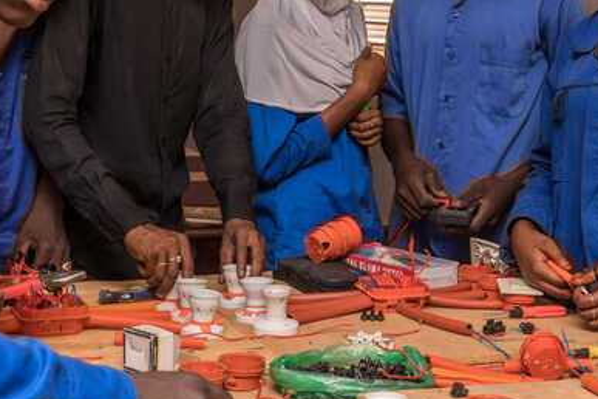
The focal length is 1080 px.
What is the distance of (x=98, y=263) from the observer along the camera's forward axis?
2.98 m

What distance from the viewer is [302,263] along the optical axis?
2783 mm

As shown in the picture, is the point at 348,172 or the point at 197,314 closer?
the point at 197,314

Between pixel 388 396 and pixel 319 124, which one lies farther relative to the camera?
pixel 319 124

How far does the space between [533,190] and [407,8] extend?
92 cm

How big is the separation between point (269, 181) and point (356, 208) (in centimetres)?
27

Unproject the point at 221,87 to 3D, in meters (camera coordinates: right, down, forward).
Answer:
(-0.22, -0.32, 3.10)

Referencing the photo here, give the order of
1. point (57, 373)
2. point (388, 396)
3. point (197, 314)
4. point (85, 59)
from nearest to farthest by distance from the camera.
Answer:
point (57, 373), point (388, 396), point (197, 314), point (85, 59)

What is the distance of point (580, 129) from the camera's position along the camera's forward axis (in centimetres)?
259

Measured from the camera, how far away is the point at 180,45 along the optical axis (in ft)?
9.89

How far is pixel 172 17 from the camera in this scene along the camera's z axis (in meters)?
3.00

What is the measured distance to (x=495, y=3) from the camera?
320cm

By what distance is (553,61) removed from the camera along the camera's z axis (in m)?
2.96

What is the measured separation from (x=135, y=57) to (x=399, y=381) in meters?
1.36

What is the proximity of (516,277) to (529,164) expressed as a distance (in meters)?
0.41

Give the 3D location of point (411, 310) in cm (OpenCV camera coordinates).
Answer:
(26, 25, 245)

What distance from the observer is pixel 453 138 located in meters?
3.22

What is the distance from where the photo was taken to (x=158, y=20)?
9.76 ft

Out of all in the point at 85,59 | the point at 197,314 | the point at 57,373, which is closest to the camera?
the point at 57,373

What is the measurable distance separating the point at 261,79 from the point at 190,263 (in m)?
0.86

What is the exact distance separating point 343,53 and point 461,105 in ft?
1.36

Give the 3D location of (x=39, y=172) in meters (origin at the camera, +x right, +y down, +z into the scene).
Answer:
(-0.65, -0.07, 2.81)
